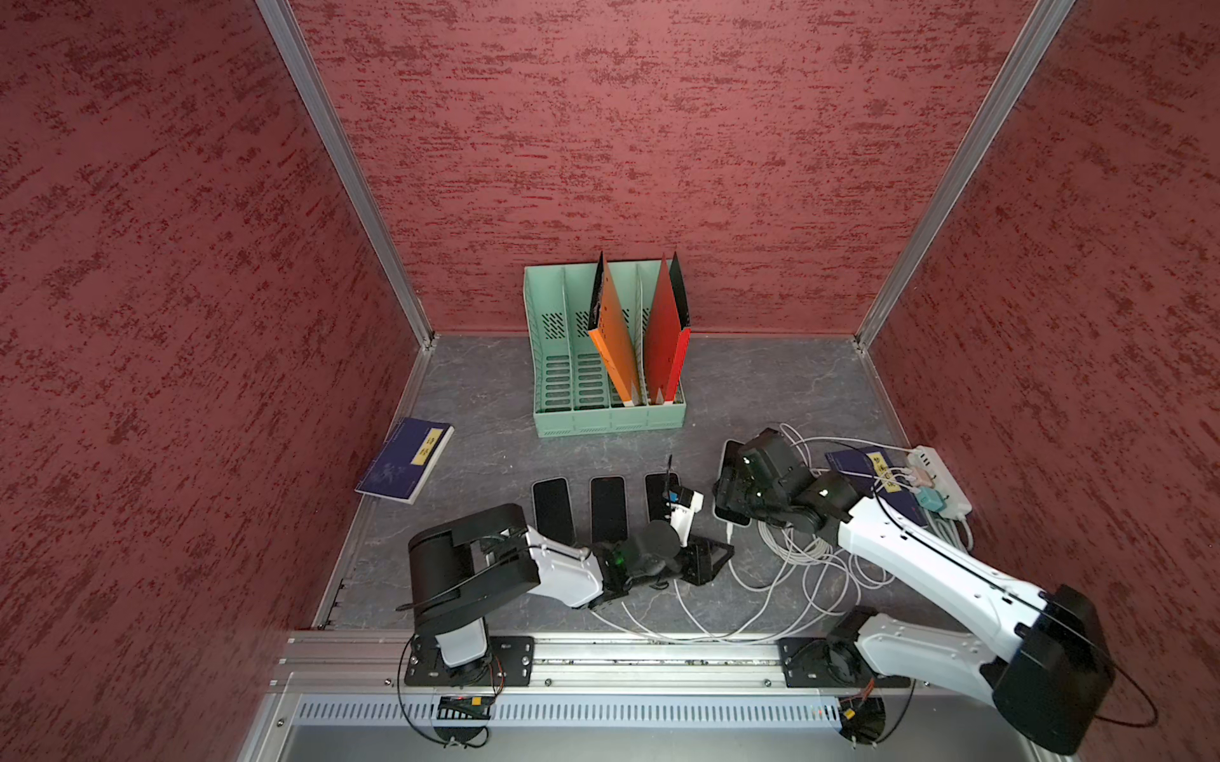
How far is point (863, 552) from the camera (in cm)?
53.5
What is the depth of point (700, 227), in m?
1.015
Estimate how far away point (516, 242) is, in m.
1.052
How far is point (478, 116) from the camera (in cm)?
84.1
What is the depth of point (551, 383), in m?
1.126
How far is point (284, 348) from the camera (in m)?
0.757
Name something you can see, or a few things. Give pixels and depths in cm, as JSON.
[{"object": "orange folder", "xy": [610, 334], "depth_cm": 85.8}, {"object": "white power strip", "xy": [957, 505], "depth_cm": 90.3}, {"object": "green plastic file organizer", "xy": [576, 392], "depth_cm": 111.2}]
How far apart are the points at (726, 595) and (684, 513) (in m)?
0.201
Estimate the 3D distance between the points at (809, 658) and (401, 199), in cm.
115.9
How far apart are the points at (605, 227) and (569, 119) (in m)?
0.234
